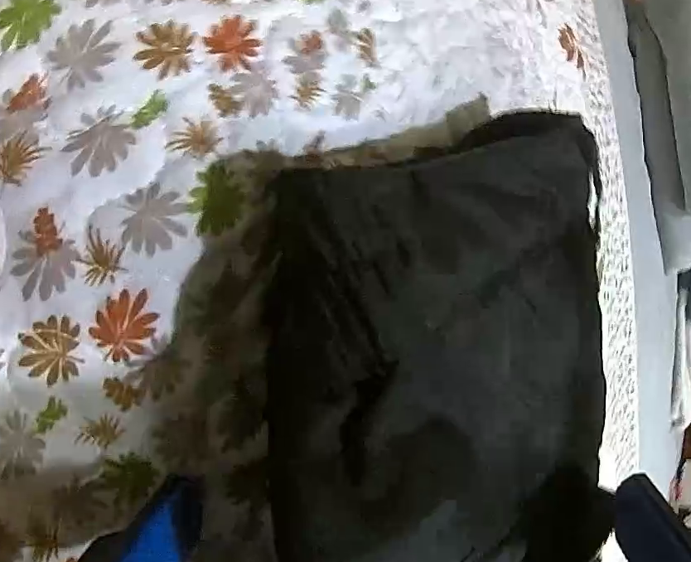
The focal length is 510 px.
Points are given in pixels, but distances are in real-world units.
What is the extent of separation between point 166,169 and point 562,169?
0.14 metres

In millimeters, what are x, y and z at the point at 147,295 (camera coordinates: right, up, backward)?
(-42, -2, -103)

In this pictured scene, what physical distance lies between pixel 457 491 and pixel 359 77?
0.12 m

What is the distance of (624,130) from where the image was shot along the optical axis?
70.3 cm

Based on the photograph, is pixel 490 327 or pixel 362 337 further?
pixel 490 327

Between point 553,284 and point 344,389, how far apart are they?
99 mm

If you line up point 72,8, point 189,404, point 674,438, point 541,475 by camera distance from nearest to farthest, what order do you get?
point 72,8 → point 189,404 → point 541,475 → point 674,438

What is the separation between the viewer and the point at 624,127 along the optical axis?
27.66 inches

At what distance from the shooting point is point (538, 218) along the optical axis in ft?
0.53

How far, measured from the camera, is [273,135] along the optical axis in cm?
12.3

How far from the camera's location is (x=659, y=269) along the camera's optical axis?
39.57 inches

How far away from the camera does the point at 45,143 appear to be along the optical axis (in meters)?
0.09

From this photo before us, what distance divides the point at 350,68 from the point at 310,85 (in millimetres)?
20

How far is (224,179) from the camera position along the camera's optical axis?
0.11 meters

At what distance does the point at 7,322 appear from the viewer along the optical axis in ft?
0.27

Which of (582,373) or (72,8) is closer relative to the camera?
(72,8)

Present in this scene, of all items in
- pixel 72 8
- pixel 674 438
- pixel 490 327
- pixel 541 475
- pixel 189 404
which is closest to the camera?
pixel 72 8

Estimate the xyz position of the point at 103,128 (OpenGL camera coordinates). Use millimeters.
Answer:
(-50, 32, -94)

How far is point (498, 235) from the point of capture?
141 millimetres

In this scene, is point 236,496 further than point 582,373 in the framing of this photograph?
No

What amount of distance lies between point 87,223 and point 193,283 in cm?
2.8

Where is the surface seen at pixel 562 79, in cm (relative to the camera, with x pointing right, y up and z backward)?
(17.5, 17.5, -37.6)

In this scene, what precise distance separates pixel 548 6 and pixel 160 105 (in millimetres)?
376
